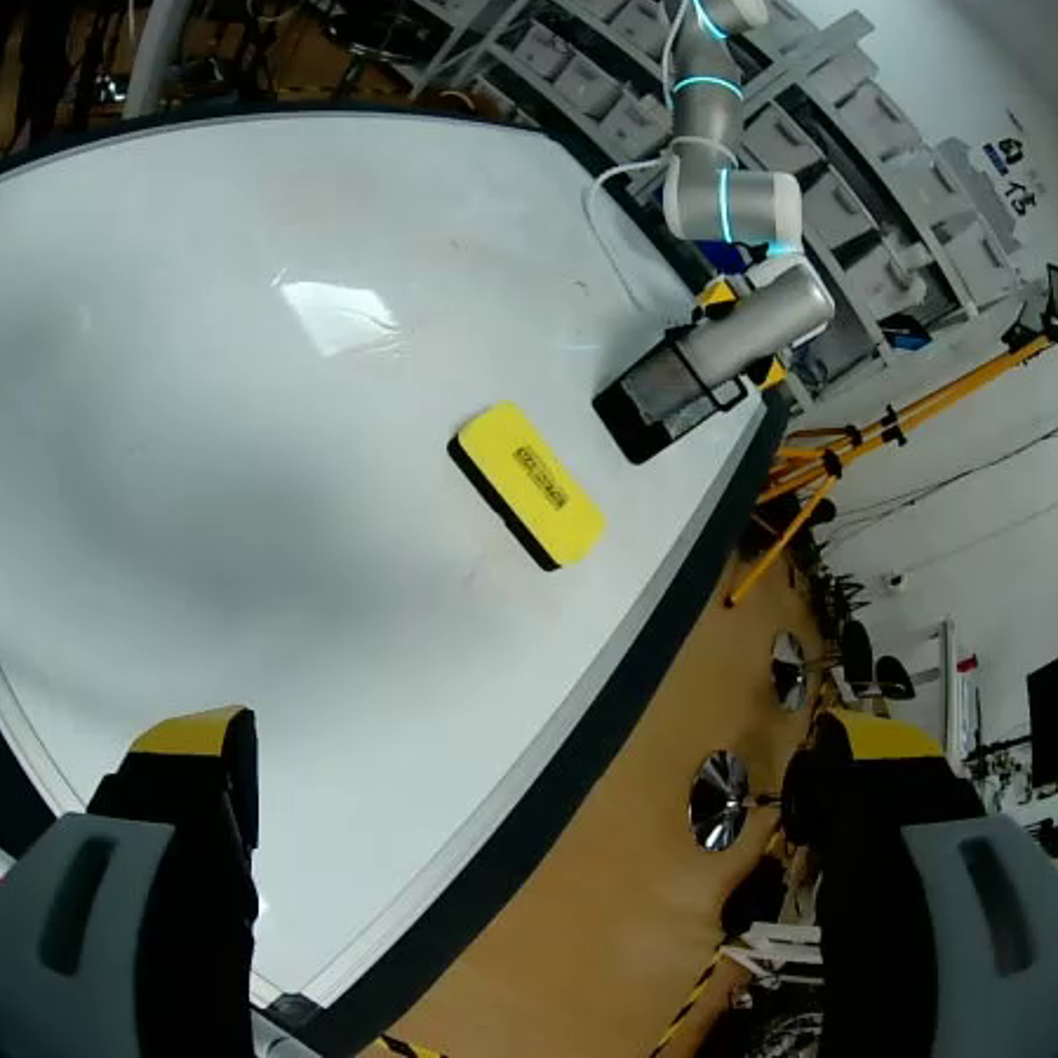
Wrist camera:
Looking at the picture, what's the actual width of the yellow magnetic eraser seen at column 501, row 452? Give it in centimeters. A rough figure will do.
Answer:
Something like 5 cm.
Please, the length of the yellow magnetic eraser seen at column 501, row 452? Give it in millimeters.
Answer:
110 mm or so.
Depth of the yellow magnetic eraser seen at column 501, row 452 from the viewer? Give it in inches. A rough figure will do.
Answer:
12 in from the camera.
